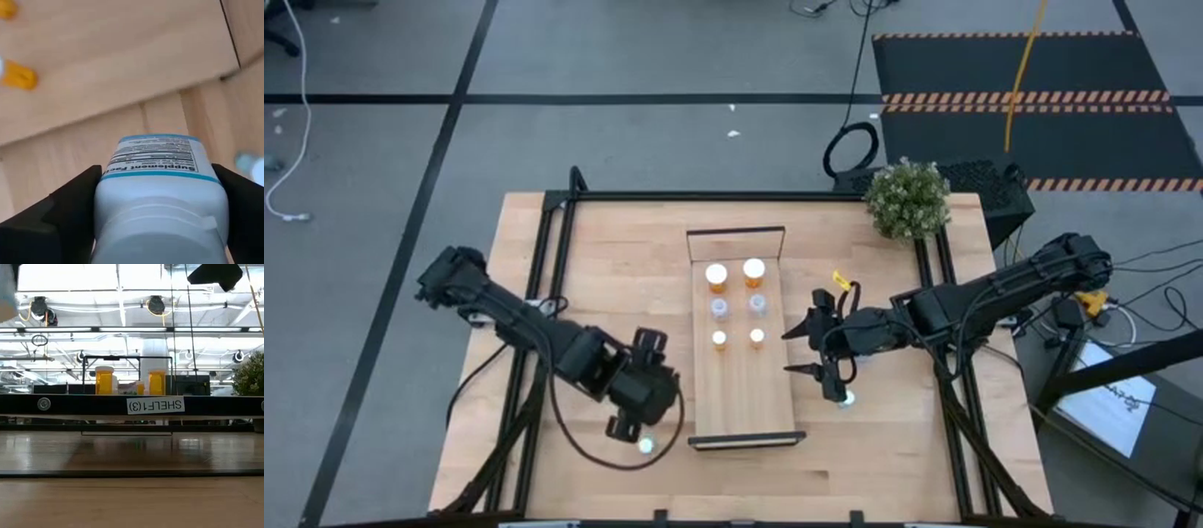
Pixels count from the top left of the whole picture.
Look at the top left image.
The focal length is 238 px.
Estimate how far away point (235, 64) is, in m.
0.216
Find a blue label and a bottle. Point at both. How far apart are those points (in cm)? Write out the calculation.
Blue label: at (158, 155), depth ≈ 9.4 cm
Bottle: at (115, 213), depth ≈ 7.3 cm
Offset in the image plane ≈ 2.2 cm
Depth offset = 9.4 - 7.3 = 2.1 cm
Total distance = sqrt(offset in the image plane^2 + depth offset^2) = sqrt(2.2^2 + 2.1^2) = 3.0 cm
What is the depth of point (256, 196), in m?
0.071
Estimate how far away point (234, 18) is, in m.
0.259
